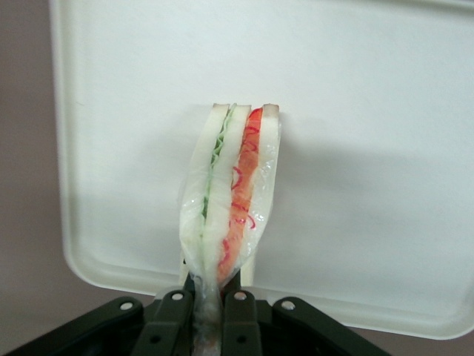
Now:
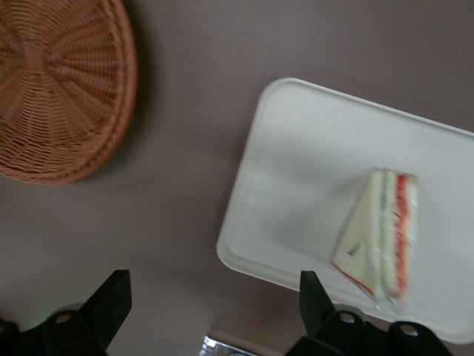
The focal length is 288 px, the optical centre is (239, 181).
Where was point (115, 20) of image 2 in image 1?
out of view
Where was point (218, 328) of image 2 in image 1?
out of view
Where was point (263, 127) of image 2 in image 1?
[88, 54]
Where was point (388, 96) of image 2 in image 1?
out of view
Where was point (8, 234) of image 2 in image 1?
out of view
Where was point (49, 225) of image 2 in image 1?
out of view
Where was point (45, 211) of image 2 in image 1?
out of view
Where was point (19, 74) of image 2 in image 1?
out of view
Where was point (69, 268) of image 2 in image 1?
out of view
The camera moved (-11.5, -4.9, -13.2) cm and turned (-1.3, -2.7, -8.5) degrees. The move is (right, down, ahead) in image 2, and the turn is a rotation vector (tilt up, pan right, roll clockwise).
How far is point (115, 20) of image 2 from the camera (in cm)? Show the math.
In image 1: out of view, so can't triangulate
Depth by eye ≈ 28.1 cm
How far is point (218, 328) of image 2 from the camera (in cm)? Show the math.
In image 1: out of view, so can't triangulate
Depth by eye ≈ 46.2 cm
